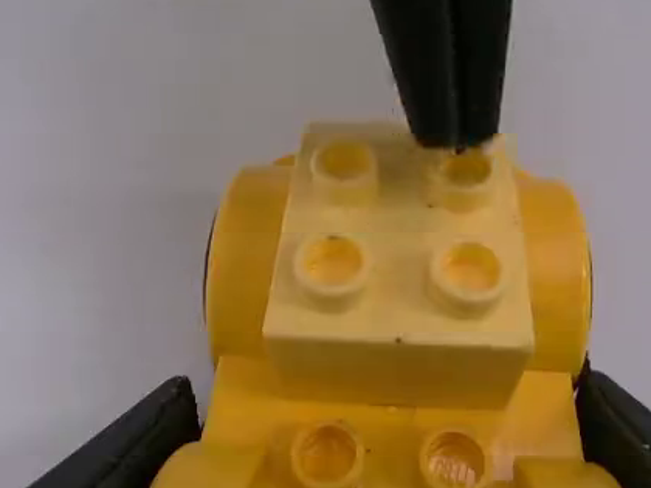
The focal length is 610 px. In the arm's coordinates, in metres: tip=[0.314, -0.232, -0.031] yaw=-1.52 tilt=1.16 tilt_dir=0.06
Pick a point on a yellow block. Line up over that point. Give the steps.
Yellow block: at (402, 305)
Spot straight below the gripper: (385, 408)
Error right in the image ≈ 0.003 m
Error up in the image ≈ 0.001 m
Image right, in the arm's axes = (cos(yaw), sin(yaw)) = (cos(-1.52), sin(-1.52)) = (0.051, -0.999)
Image up, in the arm's axes = (-sin(yaw), cos(yaw)) = (0.999, 0.051)
Move = error right × image right + error up × image up = 0.003 × (0.051, -0.999) + 0.001 × (0.999, 0.051) = (0.001, -0.003) m
Goal = tip + move = (0.314, -0.232) + (0.001, -0.003) = (0.315, -0.235) m
Length of the move = √(0.001² + (-0.003)²) = 0.003 m
Already lined up (within 0.02 m)? 0.003 < 0.02, so yes
